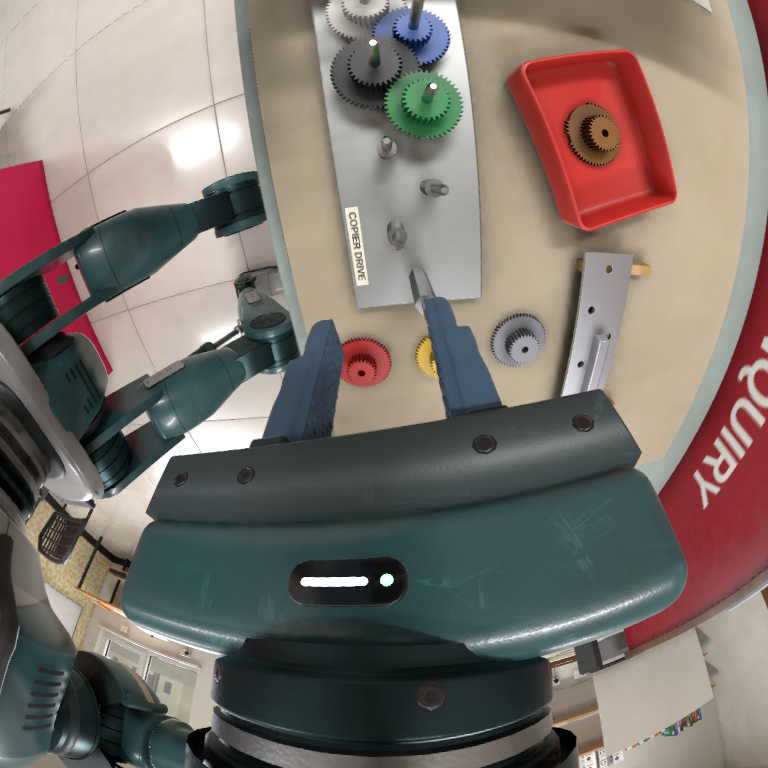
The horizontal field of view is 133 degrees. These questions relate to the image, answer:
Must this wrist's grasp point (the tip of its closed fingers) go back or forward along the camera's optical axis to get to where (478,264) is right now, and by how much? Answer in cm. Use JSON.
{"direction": "forward", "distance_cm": 8.0}

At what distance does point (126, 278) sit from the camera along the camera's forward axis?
336mm

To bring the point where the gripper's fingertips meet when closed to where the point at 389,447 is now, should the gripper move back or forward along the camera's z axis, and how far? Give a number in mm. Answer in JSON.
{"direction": "back", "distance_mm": 86}

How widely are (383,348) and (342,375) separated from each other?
0.153ft

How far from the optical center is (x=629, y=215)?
0.177 meters

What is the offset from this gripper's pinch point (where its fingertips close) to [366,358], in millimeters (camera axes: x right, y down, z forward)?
(-14, 4, 133)

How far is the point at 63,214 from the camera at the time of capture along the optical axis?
762 mm

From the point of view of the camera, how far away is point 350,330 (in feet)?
0.917

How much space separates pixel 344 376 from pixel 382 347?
45 mm

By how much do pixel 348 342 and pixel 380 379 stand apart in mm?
47

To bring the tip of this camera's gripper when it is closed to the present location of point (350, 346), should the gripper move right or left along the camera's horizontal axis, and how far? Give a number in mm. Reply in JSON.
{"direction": "left", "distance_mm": 28}

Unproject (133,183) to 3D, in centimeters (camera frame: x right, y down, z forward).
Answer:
(-86.9, -69.5, 76.0)

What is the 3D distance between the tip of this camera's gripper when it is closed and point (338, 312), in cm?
12.9

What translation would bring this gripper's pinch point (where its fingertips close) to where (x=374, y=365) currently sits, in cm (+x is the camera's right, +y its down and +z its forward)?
(-0.7, 1.1, 13.0)

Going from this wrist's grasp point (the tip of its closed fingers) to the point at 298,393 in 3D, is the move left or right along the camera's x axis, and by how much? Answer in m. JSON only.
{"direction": "left", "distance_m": 0.027}

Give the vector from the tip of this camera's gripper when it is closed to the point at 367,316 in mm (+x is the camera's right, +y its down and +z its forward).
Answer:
(-13, -30, 122)

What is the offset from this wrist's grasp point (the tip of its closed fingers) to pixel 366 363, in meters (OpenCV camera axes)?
(-0.014, 0.009, 0.127)

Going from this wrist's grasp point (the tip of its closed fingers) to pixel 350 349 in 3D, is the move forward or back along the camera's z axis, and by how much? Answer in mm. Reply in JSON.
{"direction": "forward", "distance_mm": 134}

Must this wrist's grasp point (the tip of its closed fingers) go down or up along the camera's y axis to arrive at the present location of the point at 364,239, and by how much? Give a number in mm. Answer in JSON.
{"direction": "up", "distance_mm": 77}

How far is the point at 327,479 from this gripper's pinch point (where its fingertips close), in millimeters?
100
